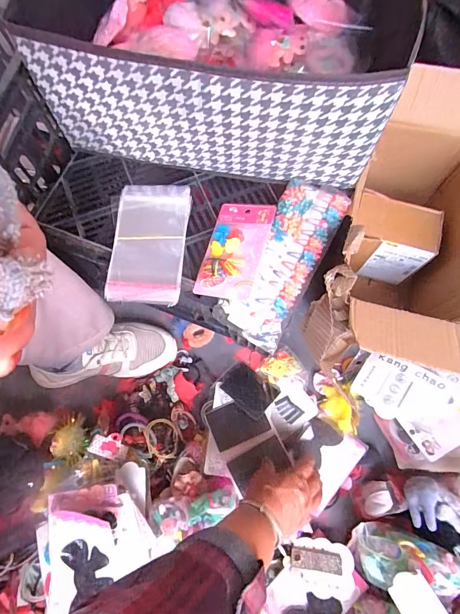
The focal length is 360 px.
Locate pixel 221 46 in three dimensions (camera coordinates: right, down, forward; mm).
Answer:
(-12, -364, 498)

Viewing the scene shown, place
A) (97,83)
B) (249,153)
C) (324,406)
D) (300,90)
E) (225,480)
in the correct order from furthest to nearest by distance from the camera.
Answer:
(324,406) → (225,480) → (249,153) → (97,83) → (300,90)

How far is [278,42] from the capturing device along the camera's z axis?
0.481 metres

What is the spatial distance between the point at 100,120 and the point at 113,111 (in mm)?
33

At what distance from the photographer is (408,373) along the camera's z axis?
55.5 cm

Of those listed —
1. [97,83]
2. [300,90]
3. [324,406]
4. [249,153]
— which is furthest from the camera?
[324,406]

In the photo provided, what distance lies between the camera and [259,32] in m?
0.504

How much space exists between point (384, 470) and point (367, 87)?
516mm

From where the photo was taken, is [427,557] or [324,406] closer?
[427,557]

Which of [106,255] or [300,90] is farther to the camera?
[106,255]

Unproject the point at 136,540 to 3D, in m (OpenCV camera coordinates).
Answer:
(-0.121, 0.302, 0.462)

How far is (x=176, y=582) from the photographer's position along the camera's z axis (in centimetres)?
28.9

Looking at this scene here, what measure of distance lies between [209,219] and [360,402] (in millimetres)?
388

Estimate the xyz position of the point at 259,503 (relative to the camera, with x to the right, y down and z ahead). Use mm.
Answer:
(34, 231, 419)

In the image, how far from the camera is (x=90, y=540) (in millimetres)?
453

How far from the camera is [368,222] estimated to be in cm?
53.0

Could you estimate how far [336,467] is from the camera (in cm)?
54.3

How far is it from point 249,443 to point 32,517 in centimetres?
32.4

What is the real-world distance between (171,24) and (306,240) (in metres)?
0.346

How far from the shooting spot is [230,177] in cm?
51.1

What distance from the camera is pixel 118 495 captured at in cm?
48.0

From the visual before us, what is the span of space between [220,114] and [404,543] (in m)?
0.575
